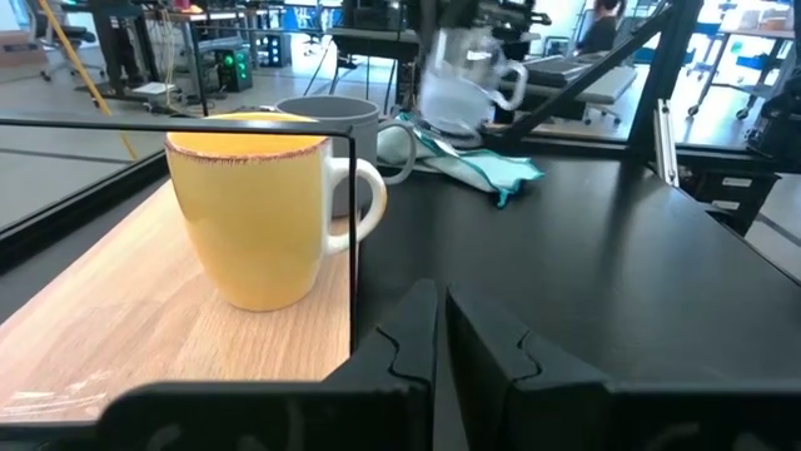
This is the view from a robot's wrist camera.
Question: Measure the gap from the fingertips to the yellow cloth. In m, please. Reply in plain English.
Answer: This image doesn't seem to have a yellow cloth in it.

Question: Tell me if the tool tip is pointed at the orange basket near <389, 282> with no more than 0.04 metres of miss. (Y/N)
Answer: The camera can't see the orange basket from here.

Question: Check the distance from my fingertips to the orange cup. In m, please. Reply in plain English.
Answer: About 0.129 metres.

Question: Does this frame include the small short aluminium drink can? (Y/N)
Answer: N

